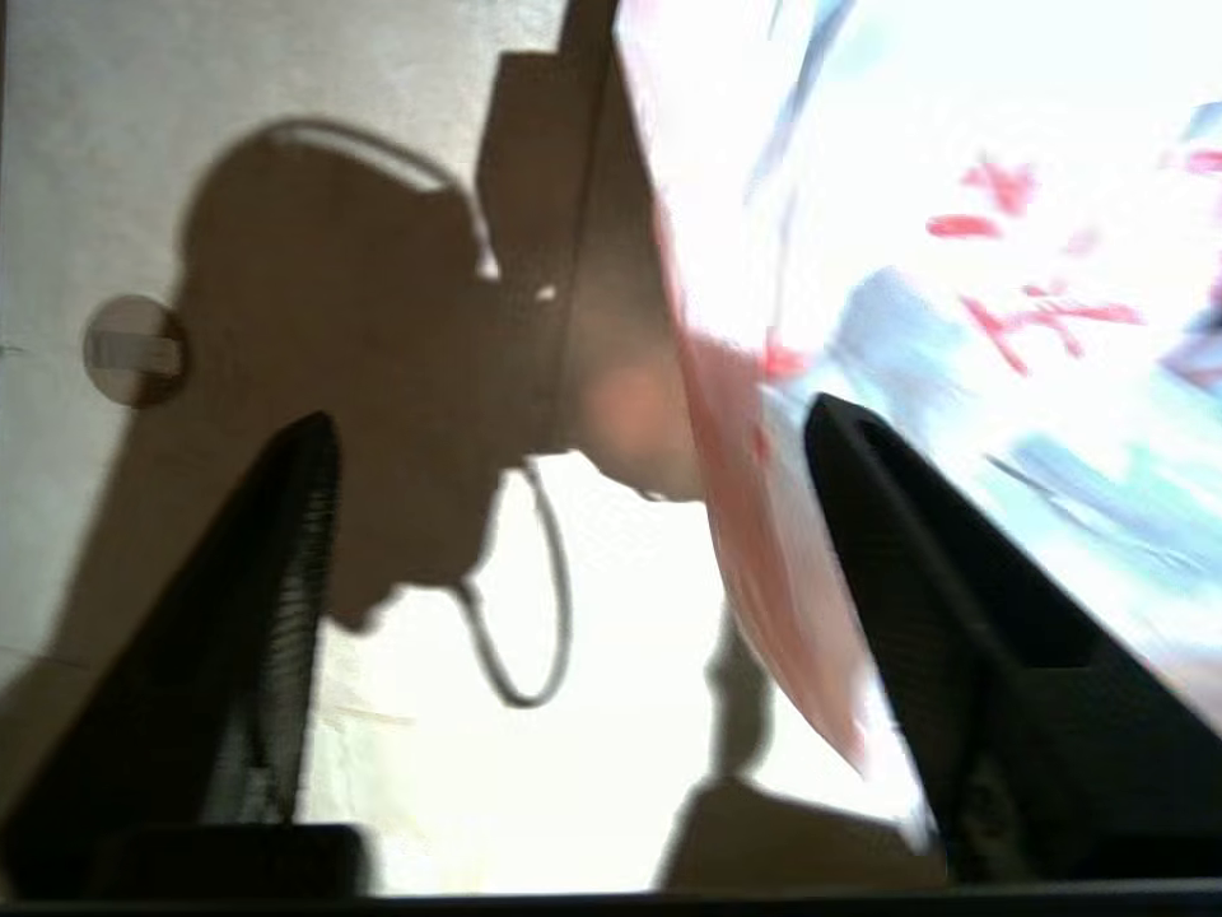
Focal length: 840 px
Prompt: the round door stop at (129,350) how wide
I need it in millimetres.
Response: 60

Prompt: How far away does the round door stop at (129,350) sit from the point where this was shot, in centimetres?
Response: 45.8

